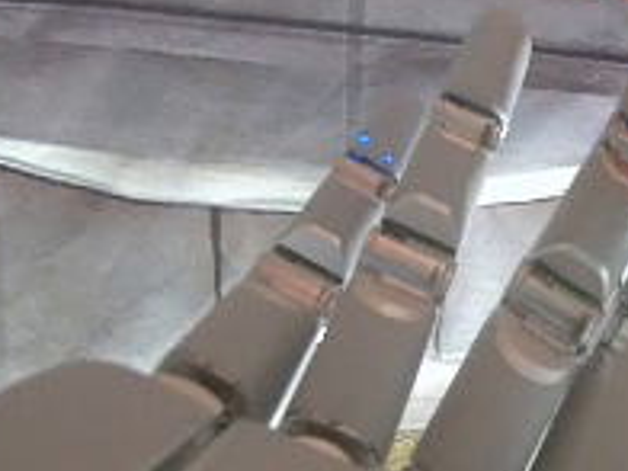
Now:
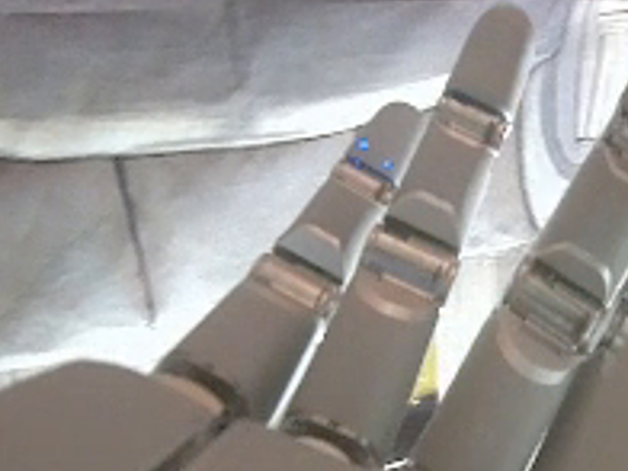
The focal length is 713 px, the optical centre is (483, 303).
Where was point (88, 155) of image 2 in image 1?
[185, 201]
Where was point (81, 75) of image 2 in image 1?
[193, 120]
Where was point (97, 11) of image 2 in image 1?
[221, 58]
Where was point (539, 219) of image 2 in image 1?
out of view
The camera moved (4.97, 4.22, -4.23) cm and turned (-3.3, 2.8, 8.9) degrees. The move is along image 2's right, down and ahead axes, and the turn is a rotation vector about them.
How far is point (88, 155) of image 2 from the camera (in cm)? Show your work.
In image 1: (185, 201)
Lens distortion: small, but non-square pixels can throw off triangulation
Depth ≈ 53.2 cm
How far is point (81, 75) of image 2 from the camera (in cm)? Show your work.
In image 1: (193, 120)
Lens distortion: small, but non-square pixels can throw off triangulation
Depth ≈ 51.8 cm
